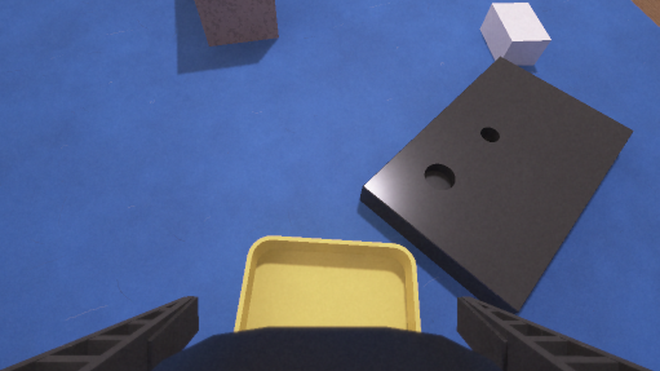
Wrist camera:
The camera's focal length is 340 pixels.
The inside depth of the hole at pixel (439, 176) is 0.8 cm.
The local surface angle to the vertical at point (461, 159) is 90 degrees.
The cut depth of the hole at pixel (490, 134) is 1.1 cm.
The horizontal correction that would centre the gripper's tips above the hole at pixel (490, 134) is 16.6 cm.
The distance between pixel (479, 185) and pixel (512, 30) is 15.2 cm.
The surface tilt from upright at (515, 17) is 90 degrees.
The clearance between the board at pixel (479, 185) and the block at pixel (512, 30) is 1.3 cm.
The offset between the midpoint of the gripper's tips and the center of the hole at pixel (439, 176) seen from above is 11.5 cm.
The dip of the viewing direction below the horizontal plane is 60 degrees.
